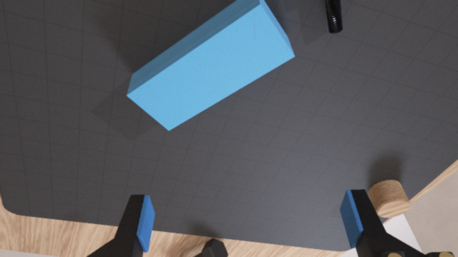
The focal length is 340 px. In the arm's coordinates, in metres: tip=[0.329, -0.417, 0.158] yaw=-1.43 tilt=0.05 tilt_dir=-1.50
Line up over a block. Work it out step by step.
Block: at (211, 63)
Spot straight below the gripper: (232, 72)
Offset right in the picture ≈ -0.012 m
Offset up in the picture ≈ 0.007 m
Picture right, in the arm's axes = (cos(yaw), sin(yaw)) = (cos(-1.43), sin(-1.43)) = (0.140, -0.990)
Picture up, in the arm's axes = (-sin(yaw), cos(yaw)) = (0.990, 0.140)
Move = offset right × picture right + offset up × picture up = -0.012 × (0.140, -0.990) + 0.007 × (0.990, 0.140) = (0.005, 0.013) m
Target = tip + move = (0.329, -0.417) + (0.005, 0.013) = (0.334, -0.404) m
Length of the move = √(0.005² + 0.013²) = 0.014 m
Lined up already (within 0.02 m)? 0.014 < 0.02, so yes
